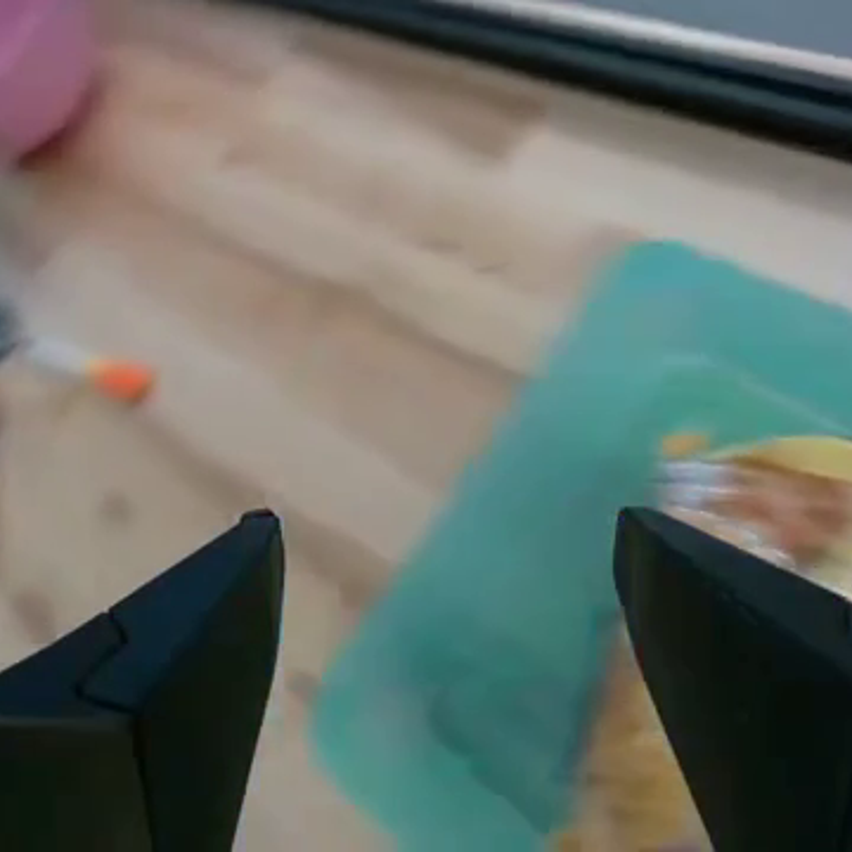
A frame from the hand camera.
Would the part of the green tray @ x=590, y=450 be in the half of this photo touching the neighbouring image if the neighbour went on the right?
Yes
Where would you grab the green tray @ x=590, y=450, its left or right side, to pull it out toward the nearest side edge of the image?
Right
